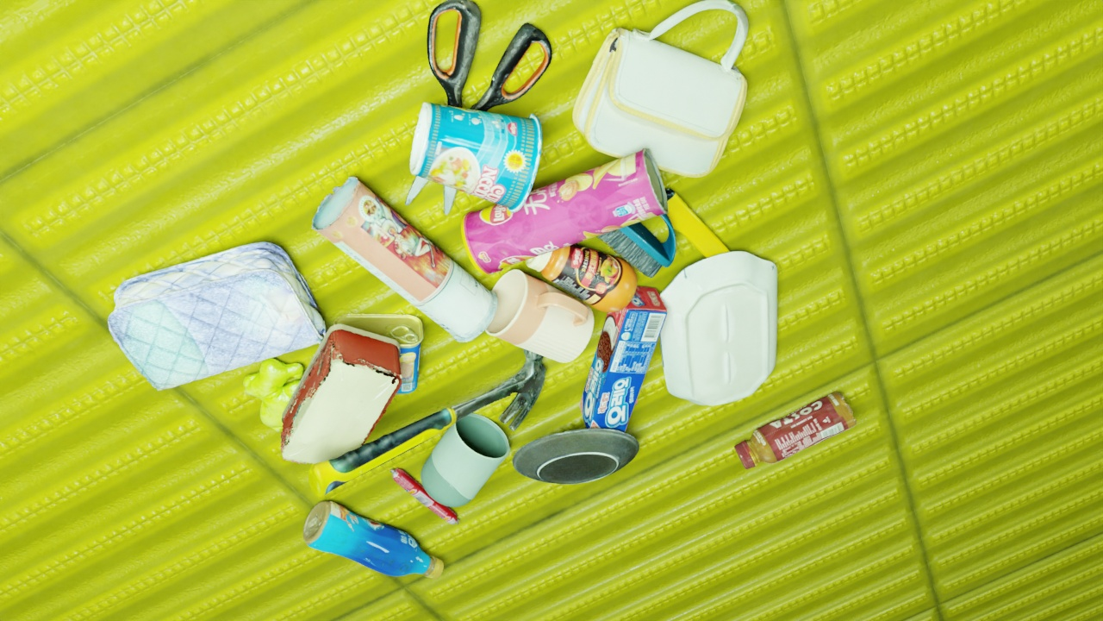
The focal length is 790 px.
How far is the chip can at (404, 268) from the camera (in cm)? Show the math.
Opposite edges: (326, 196), (490, 324)
Physical size across the view ≈ 22.6 cm
Apparent size = √((490 − 326)² + (324 − 196)²) = 208 px
Depth = focal length × physical size ÷ apparent size = 790 × 22.6 ÷ 208 = 85.8 cm
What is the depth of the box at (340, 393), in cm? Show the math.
Opposite edges: (377, 334), (303, 463)
Physical size across the view ≈ 16.6 cm
Apparent size = √((377 − 303)² + (463 − 334)²) = 149 px
Depth = focal length × physical size ÷ apparent size = 790 × 16.6 ÷ 149 = 88.0 cm
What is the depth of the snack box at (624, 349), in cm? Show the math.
Opposite edges: (646, 287), (598, 428)
Physical size across the view ≈ 19.2 cm
Apparent size = √((646 − 598)² + (428 − 287)²) = 149 px
Depth = focal length × physical size ÷ apparent size = 790 × 19.2 ÷ 149 = 101.8 cm
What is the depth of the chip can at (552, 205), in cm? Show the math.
Opposite edges: (466, 245), (661, 177)
Physical size across the view ≈ 21.6 cm
Apparent size = √((661 − 466)² + (245 − 177)²) = 207 px
Depth = focal length × physical size ÷ apparent size = 790 × 21.6 ÷ 207 = 82.4 cm
